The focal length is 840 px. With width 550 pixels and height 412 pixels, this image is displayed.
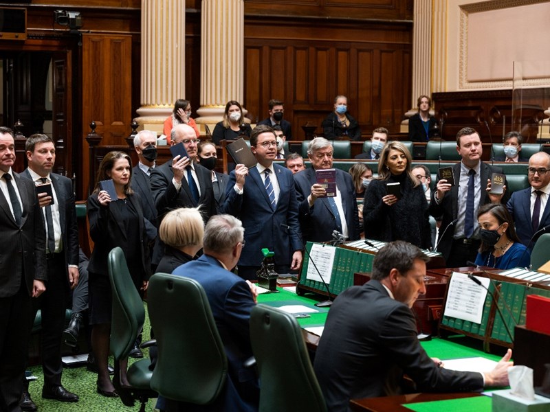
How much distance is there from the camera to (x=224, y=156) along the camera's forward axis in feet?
26.6

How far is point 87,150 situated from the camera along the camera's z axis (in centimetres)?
1105

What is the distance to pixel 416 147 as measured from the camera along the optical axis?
9758 millimetres

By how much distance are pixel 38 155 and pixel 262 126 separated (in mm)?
1371

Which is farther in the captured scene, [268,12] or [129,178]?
[268,12]

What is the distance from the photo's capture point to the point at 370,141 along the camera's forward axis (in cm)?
965

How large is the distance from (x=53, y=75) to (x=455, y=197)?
775 centimetres

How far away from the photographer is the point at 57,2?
11.1m

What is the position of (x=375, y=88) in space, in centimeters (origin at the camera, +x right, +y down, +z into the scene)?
(151, -178, 1272)

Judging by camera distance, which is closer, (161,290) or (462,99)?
(161,290)

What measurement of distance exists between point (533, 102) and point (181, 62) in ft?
14.4

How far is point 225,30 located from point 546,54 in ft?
14.4

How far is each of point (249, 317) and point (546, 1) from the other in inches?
381

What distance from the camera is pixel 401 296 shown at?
2.83 metres

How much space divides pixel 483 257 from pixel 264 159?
1.53 m

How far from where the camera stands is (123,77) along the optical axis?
11.1m

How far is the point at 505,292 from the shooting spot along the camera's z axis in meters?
3.09

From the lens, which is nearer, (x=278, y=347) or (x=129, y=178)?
(x=278, y=347)

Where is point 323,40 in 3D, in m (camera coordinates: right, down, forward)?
(0.72, -2.45, 12.47)

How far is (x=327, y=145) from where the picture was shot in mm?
5324

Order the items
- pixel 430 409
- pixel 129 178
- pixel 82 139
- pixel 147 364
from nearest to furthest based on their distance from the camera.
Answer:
pixel 430 409 < pixel 147 364 < pixel 129 178 < pixel 82 139

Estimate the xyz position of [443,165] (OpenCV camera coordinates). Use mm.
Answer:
(1471, -352, 7379)

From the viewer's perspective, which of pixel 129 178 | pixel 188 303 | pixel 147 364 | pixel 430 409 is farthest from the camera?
pixel 129 178
